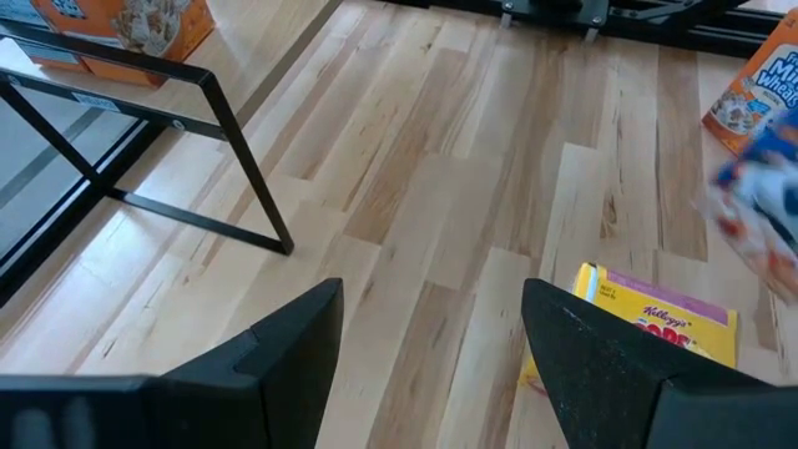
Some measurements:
> Moving the orange box at (761, 94) the least distance sideways to touch a side border, which border, left or right, would it touch?
Right
> If you cut the picture in two and binned the half without the yellow cereal box at (696, 324), which half, left or right, did you bin?
Left
> To push the orange box at (761, 94) aside, should the gripper travel along the left or right part of the frame?
Right
